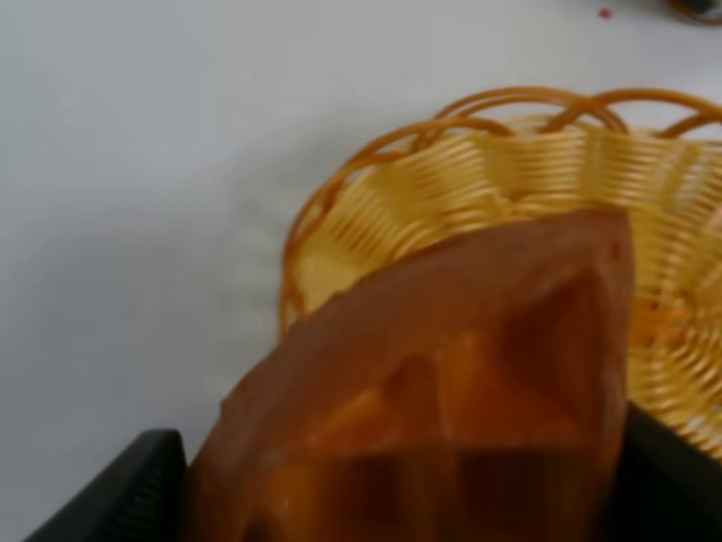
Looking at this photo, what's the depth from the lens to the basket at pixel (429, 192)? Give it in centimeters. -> 19.0 centimetres
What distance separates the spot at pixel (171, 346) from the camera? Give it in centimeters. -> 20.2 centimetres
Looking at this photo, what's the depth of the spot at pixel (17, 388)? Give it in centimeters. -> 19.9 centimetres
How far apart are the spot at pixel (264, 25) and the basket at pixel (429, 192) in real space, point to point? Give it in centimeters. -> 7.4 centimetres
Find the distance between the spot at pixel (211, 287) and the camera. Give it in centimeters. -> 20.4 centimetres
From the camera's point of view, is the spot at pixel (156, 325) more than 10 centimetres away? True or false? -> True
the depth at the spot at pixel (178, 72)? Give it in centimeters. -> 20.8 centimetres
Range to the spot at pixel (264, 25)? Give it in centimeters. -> 21.0 centimetres
